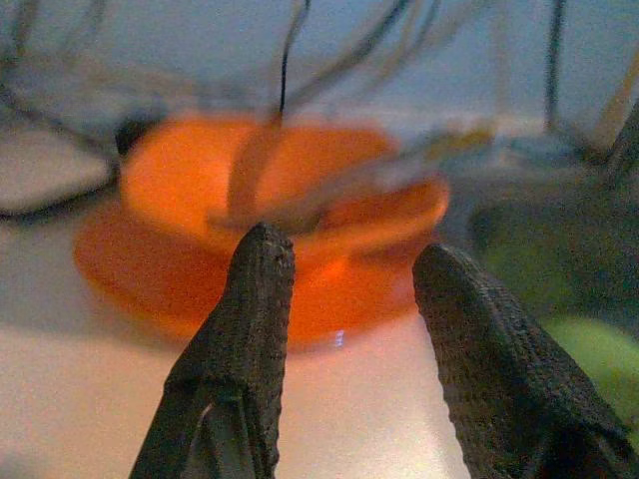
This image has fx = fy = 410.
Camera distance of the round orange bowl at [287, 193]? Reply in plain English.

The distance between the lens and the round orange bowl at [287, 193] is 30.3 centimeters.

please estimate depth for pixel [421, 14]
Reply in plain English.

In camera coordinates, pixel [421, 14] has a depth of 37.2 centimeters.

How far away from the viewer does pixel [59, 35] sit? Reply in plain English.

The depth at pixel [59, 35] is 36.6 centimeters.

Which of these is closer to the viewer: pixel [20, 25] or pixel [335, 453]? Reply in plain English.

Depth-wise, of pixel [20, 25] and pixel [335, 453], the nearer is pixel [335, 453].

